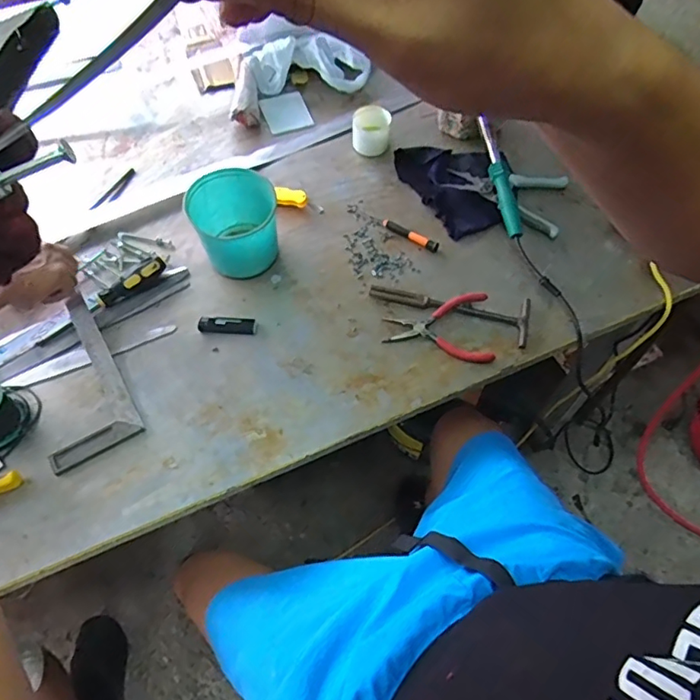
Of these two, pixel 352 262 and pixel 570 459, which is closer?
pixel 352 262

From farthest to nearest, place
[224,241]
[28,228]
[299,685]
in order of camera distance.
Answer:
[224,241] → [299,685] → [28,228]

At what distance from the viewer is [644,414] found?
1.60 metres

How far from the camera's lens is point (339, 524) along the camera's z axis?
138.7 cm

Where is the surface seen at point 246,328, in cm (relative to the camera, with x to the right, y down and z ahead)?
(-14.3, -3.0, 76.1)

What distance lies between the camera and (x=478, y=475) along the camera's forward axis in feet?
2.21

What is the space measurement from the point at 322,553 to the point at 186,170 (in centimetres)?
94.5

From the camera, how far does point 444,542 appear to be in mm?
553

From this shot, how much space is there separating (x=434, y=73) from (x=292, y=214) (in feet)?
2.37

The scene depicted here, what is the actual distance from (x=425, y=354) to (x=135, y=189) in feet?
1.82

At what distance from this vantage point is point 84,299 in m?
0.78

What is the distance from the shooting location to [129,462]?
0.67m

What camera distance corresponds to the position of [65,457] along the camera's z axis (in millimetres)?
665

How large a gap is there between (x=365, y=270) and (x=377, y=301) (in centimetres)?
6.0

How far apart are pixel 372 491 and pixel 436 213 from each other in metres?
0.80

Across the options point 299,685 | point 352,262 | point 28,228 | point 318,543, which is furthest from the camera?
point 318,543

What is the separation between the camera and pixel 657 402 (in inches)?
62.07

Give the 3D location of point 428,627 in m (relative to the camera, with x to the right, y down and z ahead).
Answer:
(0.068, 0.239, 0.472)

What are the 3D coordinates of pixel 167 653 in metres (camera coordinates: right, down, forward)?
(-0.407, 0.676, 1.221)

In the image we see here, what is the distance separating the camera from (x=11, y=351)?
0.74 m

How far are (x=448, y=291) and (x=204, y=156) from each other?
19.24 inches

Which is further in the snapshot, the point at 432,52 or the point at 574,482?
the point at 574,482

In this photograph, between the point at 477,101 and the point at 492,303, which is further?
the point at 492,303
